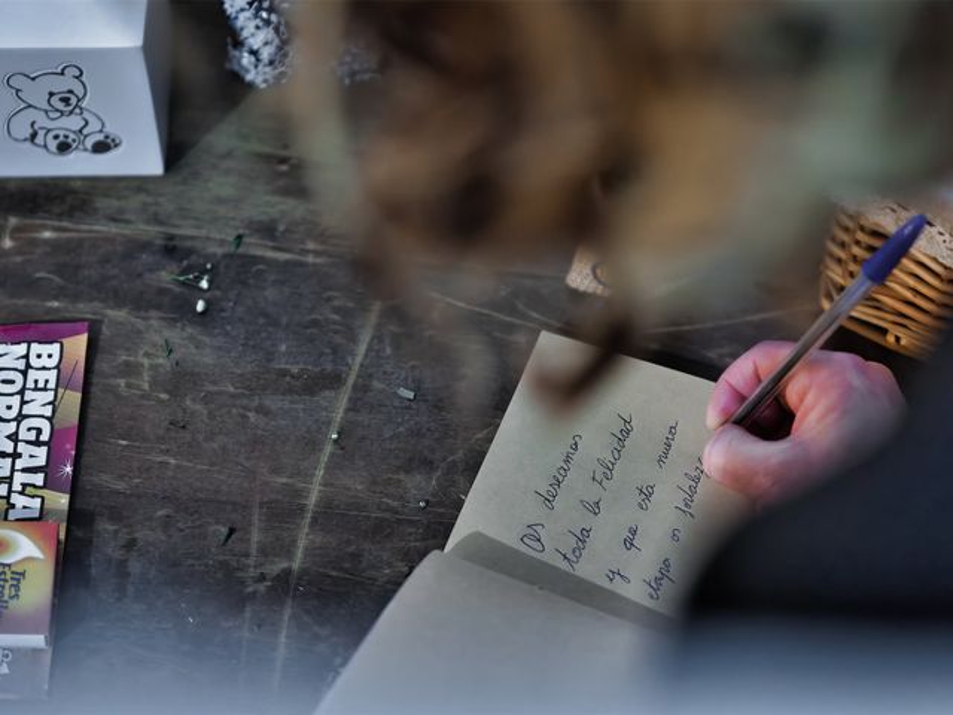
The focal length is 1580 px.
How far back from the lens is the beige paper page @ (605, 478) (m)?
Roughly 0.770 meters from the viewpoint.
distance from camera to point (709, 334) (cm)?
It's about 82.1 centimeters away.
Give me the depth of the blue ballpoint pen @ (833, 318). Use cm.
Maybe 70.1 centimeters.
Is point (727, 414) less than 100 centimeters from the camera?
Yep
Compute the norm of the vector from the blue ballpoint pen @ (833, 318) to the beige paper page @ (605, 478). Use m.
Around 0.140 meters, point to point.
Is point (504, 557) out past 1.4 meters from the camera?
Nope
